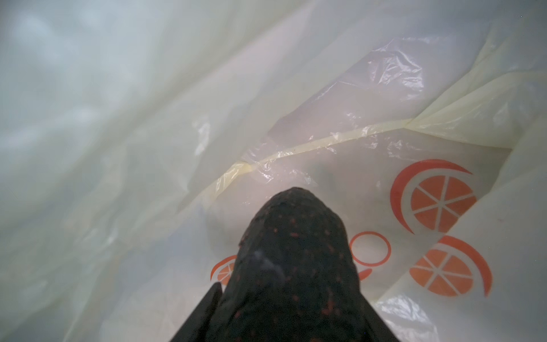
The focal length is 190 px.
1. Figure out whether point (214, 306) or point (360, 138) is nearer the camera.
point (214, 306)
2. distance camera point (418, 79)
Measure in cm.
18.5 cm
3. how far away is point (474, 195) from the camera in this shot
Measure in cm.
15.4 cm
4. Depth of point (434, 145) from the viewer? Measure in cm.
17.1 cm
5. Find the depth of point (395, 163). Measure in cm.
18.2 cm
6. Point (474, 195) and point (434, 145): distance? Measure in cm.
4.7 cm
